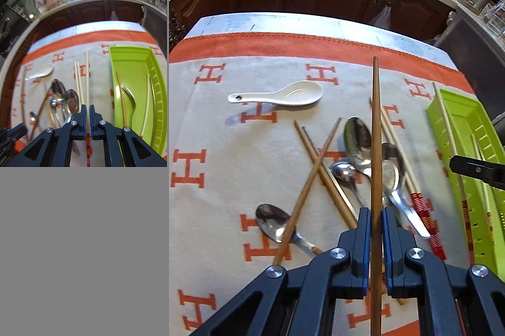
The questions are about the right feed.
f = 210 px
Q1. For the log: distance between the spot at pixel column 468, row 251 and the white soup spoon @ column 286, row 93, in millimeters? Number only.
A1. 322

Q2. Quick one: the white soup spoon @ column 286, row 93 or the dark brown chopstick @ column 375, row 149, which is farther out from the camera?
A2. white soup spoon

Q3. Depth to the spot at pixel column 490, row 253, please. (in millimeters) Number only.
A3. 179

